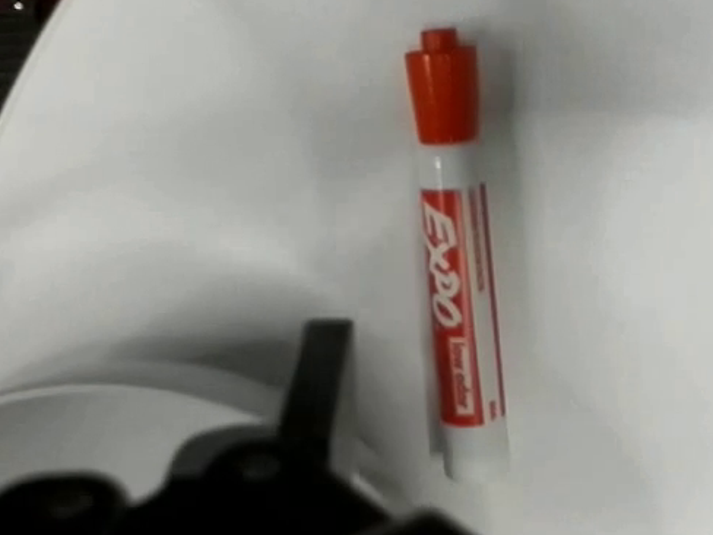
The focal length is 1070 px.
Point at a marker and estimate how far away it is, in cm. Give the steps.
Location: (446, 79)
Edges: (439, 28), (476, 480)
Apparent span = sqrt((476 - 439)^2 + (480 - 28)^2) = 454 px
Actual span: about 12.3 cm
Depth = focal length * actual span / apparent span = 1070 * 12.3 / 454 = 29.0 cm
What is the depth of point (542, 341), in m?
0.29
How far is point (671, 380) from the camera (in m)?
0.30
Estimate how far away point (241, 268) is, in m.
0.29
